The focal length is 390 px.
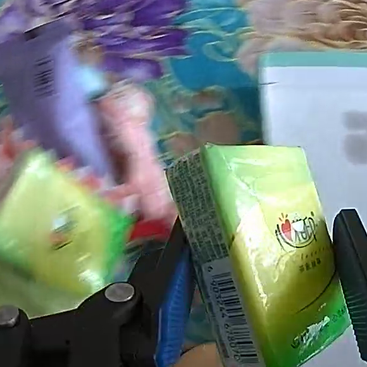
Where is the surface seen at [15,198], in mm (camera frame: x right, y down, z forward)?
(-67, 8, 145)

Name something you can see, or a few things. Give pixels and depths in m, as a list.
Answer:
- green tissue pack [260, 249]: 0.095 m
- purple tube [58, 91]: 0.173 m

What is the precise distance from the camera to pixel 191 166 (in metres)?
0.10

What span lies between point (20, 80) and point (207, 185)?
0.425 feet

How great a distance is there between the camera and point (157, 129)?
257 mm

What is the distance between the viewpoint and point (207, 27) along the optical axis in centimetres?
29.7

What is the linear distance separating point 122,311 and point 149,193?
0.12 metres

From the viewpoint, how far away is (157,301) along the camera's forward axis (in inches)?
3.25

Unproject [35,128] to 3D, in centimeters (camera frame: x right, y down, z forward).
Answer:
(-7.5, -2.5, 18.5)

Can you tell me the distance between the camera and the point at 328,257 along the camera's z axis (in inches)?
4.20

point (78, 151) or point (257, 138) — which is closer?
point (78, 151)

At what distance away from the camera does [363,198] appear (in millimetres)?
221

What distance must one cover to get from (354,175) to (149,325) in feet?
0.63

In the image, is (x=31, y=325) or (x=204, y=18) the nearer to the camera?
(x=31, y=325)

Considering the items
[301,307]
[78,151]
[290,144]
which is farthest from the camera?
[290,144]

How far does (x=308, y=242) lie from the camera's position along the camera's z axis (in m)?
0.10

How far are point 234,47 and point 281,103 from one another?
0.215ft

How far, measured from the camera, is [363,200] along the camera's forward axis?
22.1 centimetres
